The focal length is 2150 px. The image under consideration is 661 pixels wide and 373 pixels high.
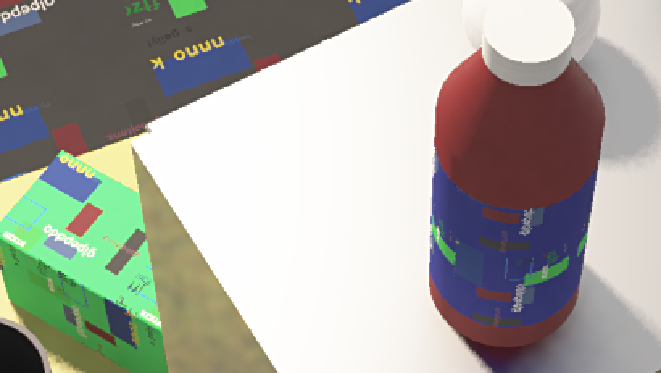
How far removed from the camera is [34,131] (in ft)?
7.518

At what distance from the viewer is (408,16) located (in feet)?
2.985

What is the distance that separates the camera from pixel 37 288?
1189 mm

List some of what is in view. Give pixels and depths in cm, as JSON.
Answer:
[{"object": "bottle", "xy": [513, 176], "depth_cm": 72.6}]

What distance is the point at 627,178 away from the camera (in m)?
0.863

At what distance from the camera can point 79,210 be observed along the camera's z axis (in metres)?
1.174

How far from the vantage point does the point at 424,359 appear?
2.690 ft

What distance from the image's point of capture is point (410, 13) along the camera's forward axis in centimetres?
91.1
